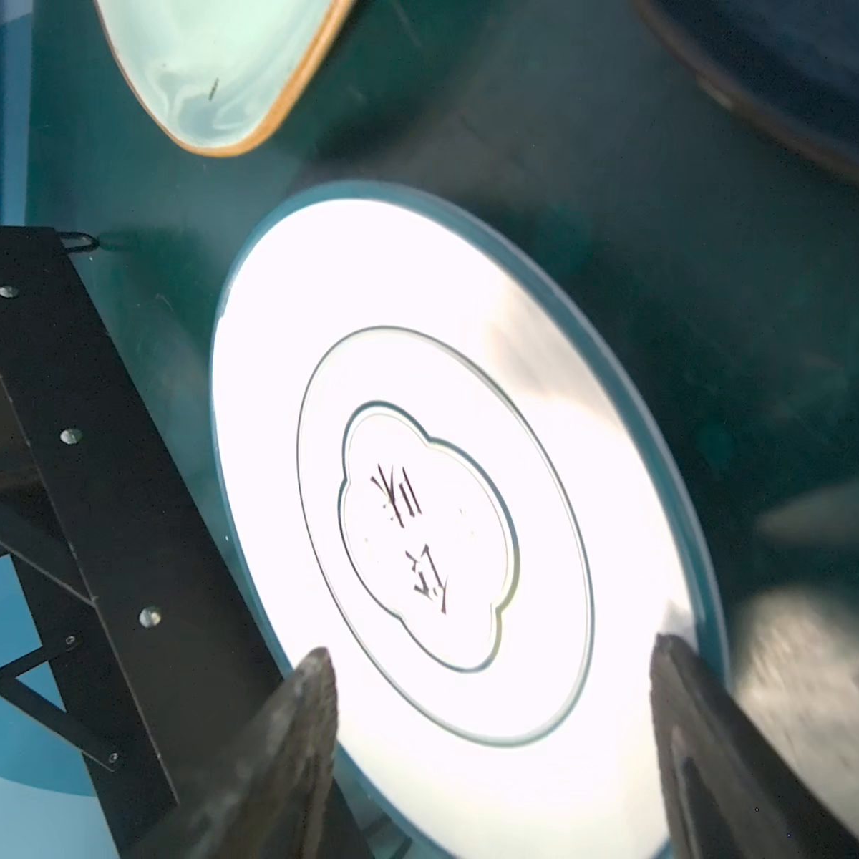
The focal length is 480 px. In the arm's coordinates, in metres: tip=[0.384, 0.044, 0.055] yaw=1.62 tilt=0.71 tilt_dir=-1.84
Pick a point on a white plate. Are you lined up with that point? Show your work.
White plate: at (461, 484)
Spot straight below the gripper: (566, 577)
Gap right in the image ≈ -0.035 m
Gap up in the image ≈ 0.014 m
Image right, in the arm's axes = (cos(yaw), sin(yaw)) = (cos(1.62), sin(1.62)) = (-0.049, 0.999)
Image up, in the arm's axes = (-sin(yaw), cos(yaw)) = (-0.999, -0.049)
Move = gap right × image right + gap up × image up = -0.035 × (-0.049, 0.999) + 0.014 × (-0.999, -0.049) = (-0.012, -0.036) m
Goal = tip + move = (0.384, 0.044) + (-0.012, -0.036) = (0.372, 0.008) m
Length of the move = √((-0.012)² + (-0.036)²) = 0.038 m
Lined up (within 0.02 m)? 0.038 ≥ 0.02, so no
